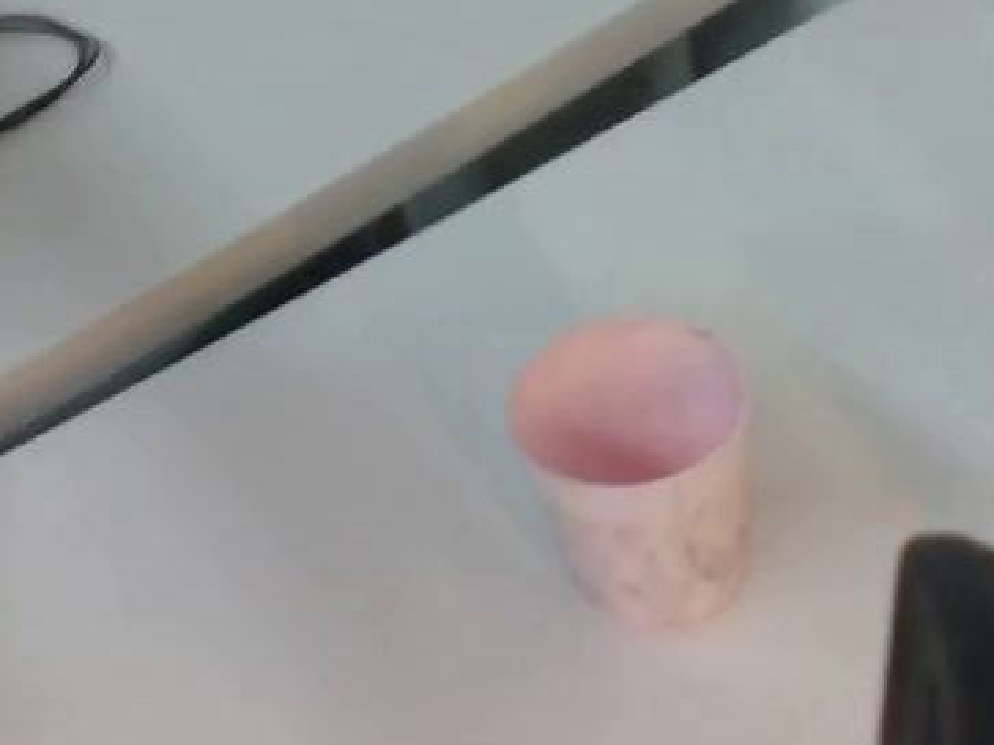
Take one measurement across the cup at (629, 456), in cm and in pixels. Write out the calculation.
Actual size ≈ 10.5 cm
Endpoints: (629, 319), (629, 625)
Apparent size = 625 - 319 = 306 px
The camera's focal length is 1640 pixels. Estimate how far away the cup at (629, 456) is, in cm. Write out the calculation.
Depth = focal length * actual size / apparent size = 1640 * 10.5 / 306 = 56.3 cm
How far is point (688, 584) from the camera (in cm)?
54.1
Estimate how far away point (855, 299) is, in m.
0.670
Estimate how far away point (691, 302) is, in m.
0.687
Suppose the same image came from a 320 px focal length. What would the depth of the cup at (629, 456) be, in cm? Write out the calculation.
Depth = focal length * actual size / apparent size = 320 * 10.5 / 306 = 11.0 cm
